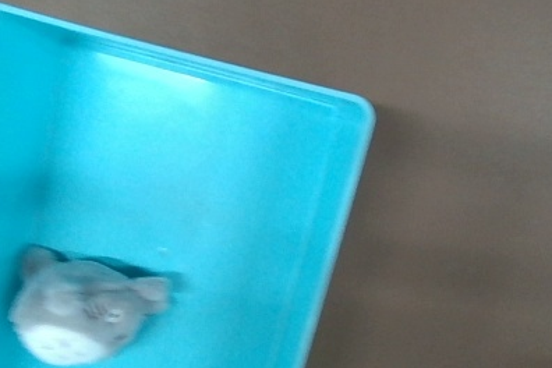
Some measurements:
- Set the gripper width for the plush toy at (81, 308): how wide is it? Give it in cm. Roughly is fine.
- 9 centimetres.
